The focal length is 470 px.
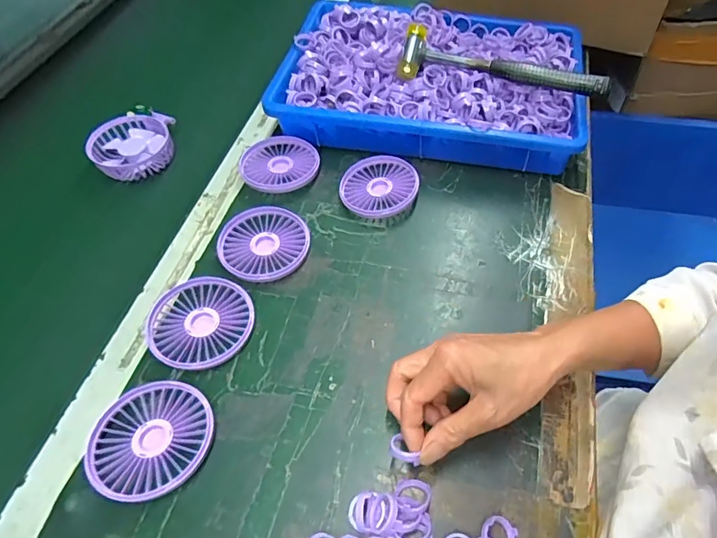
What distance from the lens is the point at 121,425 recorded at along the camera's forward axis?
40.9 centimetres

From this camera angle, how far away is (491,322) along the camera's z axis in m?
0.439

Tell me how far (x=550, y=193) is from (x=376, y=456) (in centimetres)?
34.4

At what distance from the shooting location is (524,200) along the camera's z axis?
1.692 ft

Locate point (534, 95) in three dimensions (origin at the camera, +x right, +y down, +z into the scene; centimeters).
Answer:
(20.3, -20.0, 51.1)

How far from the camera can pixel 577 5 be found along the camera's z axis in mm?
621

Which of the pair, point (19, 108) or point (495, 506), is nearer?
point (495, 506)

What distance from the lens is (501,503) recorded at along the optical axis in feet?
1.156

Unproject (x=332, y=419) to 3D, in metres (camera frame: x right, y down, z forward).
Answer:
(-0.019, 0.126, 0.402)

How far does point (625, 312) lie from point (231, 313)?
1.132 feet

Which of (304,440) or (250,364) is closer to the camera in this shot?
(304,440)

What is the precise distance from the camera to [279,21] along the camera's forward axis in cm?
164.2

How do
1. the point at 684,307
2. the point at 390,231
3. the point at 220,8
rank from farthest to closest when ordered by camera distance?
1. the point at 220,8
2. the point at 390,231
3. the point at 684,307

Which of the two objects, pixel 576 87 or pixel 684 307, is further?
pixel 576 87

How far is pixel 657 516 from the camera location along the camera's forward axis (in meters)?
0.238

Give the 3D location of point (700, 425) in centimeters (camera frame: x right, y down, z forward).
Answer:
(19.2, 8.8, 23.7)

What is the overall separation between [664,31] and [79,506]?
931 millimetres

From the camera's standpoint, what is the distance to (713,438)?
21.6 cm

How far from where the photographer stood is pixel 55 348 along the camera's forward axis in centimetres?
89.0

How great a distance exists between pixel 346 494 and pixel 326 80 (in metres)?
0.445

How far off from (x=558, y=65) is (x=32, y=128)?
892mm

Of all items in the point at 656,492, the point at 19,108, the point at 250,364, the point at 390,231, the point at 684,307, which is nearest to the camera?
the point at 656,492

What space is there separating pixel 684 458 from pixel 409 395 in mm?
179
